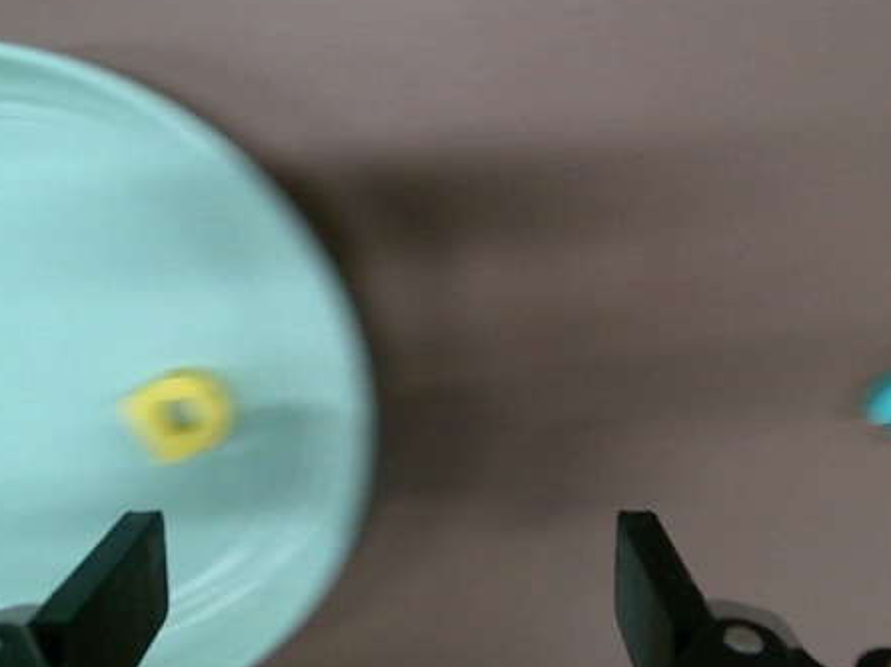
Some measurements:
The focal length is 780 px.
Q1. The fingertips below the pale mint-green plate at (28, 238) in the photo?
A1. yes

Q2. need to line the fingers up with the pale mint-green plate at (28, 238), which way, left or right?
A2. left

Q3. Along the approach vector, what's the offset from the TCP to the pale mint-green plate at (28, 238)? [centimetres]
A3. 5.3

